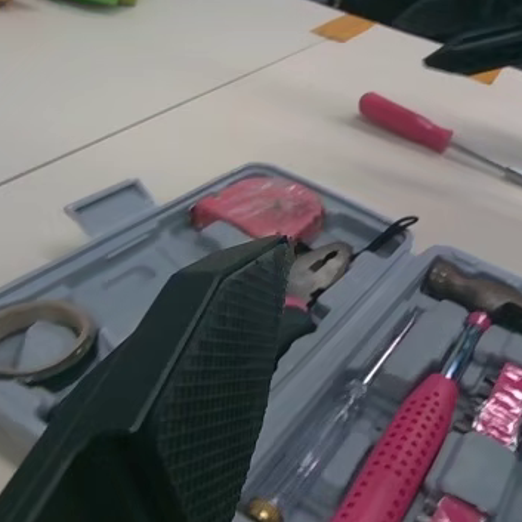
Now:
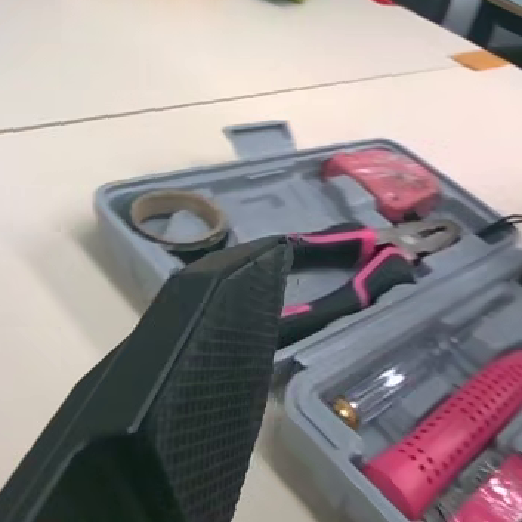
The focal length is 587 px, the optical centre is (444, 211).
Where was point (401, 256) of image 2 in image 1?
[295, 306]
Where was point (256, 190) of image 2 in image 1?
[121, 266]
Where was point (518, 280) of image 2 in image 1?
[420, 289]
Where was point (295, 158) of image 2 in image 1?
[157, 218]
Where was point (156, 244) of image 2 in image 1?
[9, 382]
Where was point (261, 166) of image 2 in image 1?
[119, 239]
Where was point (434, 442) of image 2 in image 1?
[362, 515]
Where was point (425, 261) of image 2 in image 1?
[320, 300]
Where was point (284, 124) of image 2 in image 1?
[136, 183]
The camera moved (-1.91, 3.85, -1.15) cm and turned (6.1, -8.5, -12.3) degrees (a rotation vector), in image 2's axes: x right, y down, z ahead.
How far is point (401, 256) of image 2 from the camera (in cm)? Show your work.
Same point in image 1: (295, 306)
Lens distortion: small
Without the rotation = (295, 306) rotated by (-6.1, 8.5, 12.3) degrees = (359, 343)
Disparity in y = 343 − 256 = 87 px
Pixels from centre = 343 − 211 = 132 px
Depth = (focal length × move down − pixels from centre × move ahead) / disparity = (587 × 3.85 − 132 × (-1.15)) / 87 = (2259.95 − (-151.8)) / 87 = 2411.75 / 87 = 27.7 cm
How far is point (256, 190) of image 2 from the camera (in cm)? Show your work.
Same point in image 1: (121, 266)
Lens distortion: small
Without the rotation = (121, 266) rotated by (-6.1, 8.5, 12.3) degrees = (213, 266)
Disparity in y = 266 − 190 = 76 px
Pixels from centre = 266 − 211 = 55 px
Depth = (focal length × move down − pixels from centre × move ahead) / disparity = (587 × 3.85 − 55 × (-1.15)) / 76 = (2259.95 − (-63.25)) / 76 = 2323.2 / 76 = 30.6 cm
